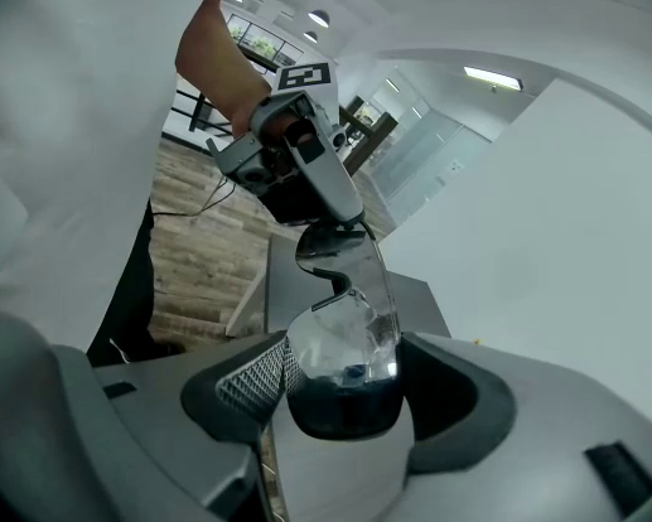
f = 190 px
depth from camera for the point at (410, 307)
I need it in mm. 681 millimeters.
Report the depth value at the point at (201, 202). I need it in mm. 1250 millimeters.
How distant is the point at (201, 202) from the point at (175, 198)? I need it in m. 0.184 meters.
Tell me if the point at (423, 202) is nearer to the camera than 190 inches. Yep.
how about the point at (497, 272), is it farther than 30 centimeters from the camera Yep.
